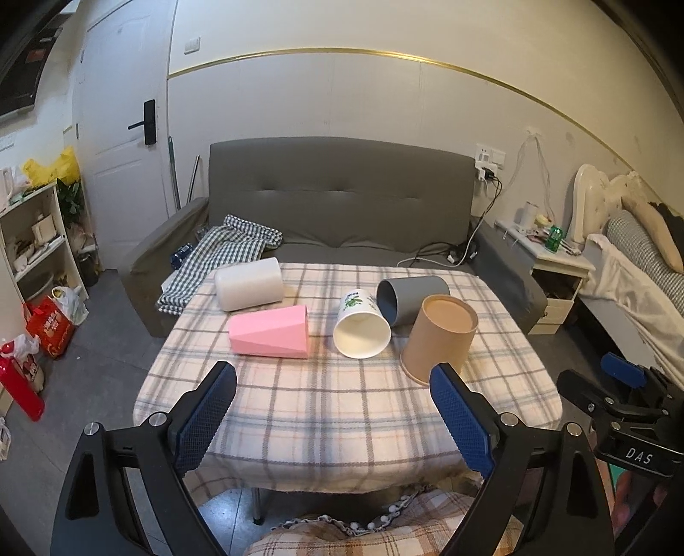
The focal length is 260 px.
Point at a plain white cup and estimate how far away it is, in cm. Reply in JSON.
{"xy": [249, 284], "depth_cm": 37.9}
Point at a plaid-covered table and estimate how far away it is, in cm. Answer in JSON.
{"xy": [343, 410], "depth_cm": 27.3}
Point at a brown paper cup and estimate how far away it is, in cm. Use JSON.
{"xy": [440, 338], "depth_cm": 26.8}
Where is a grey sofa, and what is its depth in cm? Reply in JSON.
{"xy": [337, 205], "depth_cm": 102.9}
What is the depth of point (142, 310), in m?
0.749
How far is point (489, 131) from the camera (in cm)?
88.9
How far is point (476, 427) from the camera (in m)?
0.067
